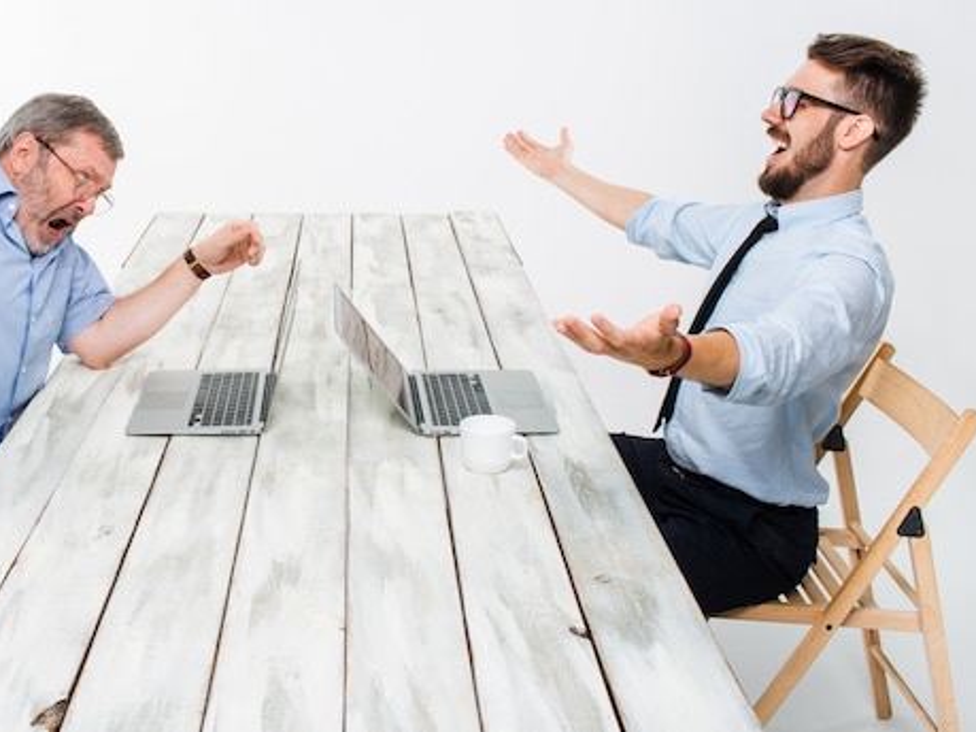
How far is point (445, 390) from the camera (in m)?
2.27
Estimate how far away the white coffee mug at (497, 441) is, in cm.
201.0
